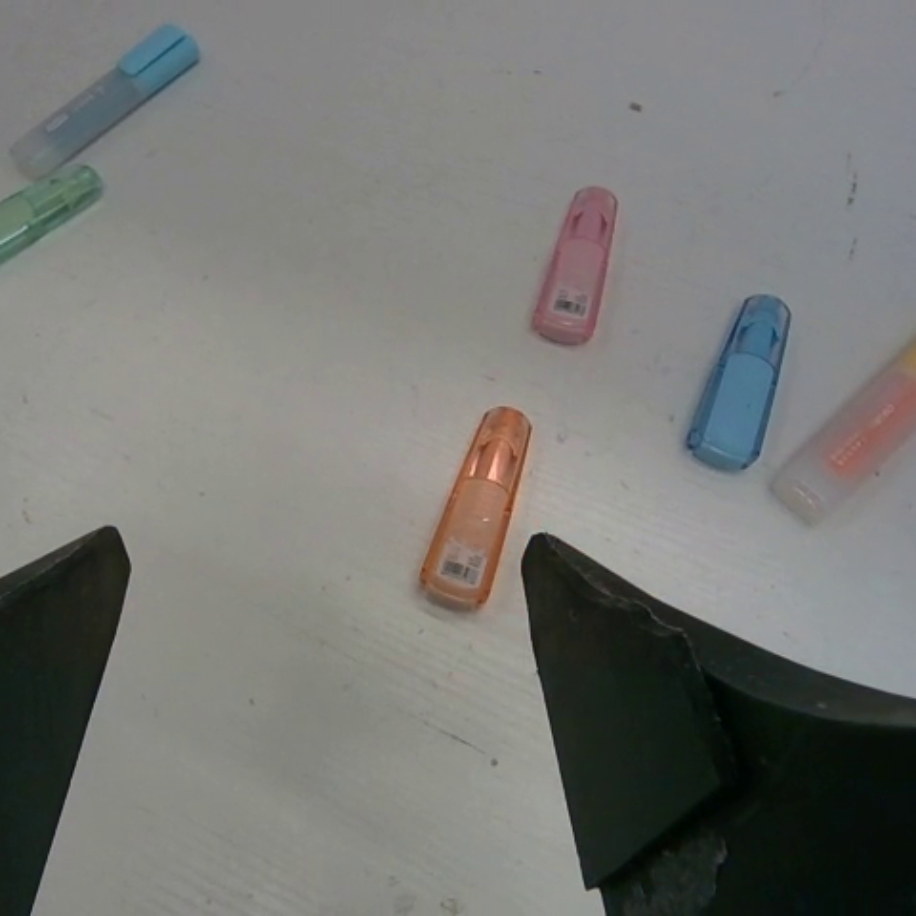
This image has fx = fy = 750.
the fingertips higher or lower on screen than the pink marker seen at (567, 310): Lower.
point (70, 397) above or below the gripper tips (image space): Above.
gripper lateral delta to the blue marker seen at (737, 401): Right by 161 mm.
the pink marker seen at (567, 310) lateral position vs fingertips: Right by 97 mm.
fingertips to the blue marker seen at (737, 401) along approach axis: 131 mm.
